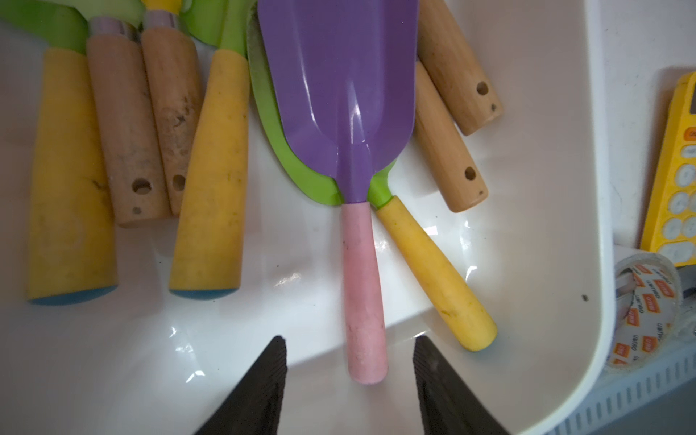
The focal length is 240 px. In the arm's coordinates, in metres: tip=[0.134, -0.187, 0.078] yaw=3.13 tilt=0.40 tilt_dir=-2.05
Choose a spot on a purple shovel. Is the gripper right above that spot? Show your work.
Purple shovel: at (339, 46)
Where the gripper would land: (330, 285)
Error right in the image: about 0.003 m
Error up in the image: about 0.121 m
Image right, in the arm's axes = (cos(yaw), sin(yaw)) = (cos(3.13), sin(3.13)) = (-1.000, 0.012)
Image up, in the arm's axes = (-sin(yaw), cos(yaw)) = (-0.012, -1.000)
Move = error right * image right + error up * image up = 0.003 * (-1.000, 0.012) + 0.121 * (-0.012, -1.000) = (-0.004, -0.121) m
Goal = tip + move = (0.134, -0.187) + (-0.004, -0.121) = (0.130, -0.308) m
Distance to move = sqrt((-0.004)^2 + (-0.121)^2) = 0.121 m
Lined up (within 0.02 m)? 0.121 >= 0.02, so no
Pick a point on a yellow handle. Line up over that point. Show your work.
Yellow handle: at (460, 309)
Where the gripper would land: (330, 285)
Error right in the image: about 0.071 m
Error up in the image: about -0.006 m
Image right, in the arm's axes = (cos(yaw), sin(yaw)) = (cos(3.13), sin(3.13)) = (-1.000, 0.012)
Image up, in the arm's axes = (-sin(yaw), cos(yaw)) = (-0.012, -1.000)
Move = error right * image right + error up * image up = 0.071 * (-1.000, 0.012) + (-0.006) * (-0.012, -1.000) = (-0.071, 0.007) m
Goal = tip + move = (0.134, -0.187) + (-0.071, 0.007) = (0.063, -0.180) m
Distance to move = sqrt((-0.071)^2 + 0.007^2) = 0.071 m
Already lined up (within 0.02 m)? 0.071 >= 0.02, so no
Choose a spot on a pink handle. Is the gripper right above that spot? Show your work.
Pink handle: at (365, 339)
Where the gripper would land: (330, 285)
Error right in the image: about 0.017 m
Error up in the image: about -0.021 m
Image right, in the arm's axes = (cos(yaw), sin(yaw)) = (cos(3.13), sin(3.13)) = (-1.000, 0.012)
Image up, in the arm's axes = (-sin(yaw), cos(yaw)) = (-0.012, -1.000)
Move = error right * image right + error up * image up = 0.017 * (-1.000, 0.012) + (-0.021) * (-0.012, -1.000) = (-0.017, 0.021) m
Goal = tip + move = (0.134, -0.187) + (-0.017, 0.021) = (0.117, -0.166) m
Distance to move = sqrt((-0.017)^2 + 0.021^2) = 0.027 m
Lined up (within 0.02 m)? 0.027 >= 0.02, so no
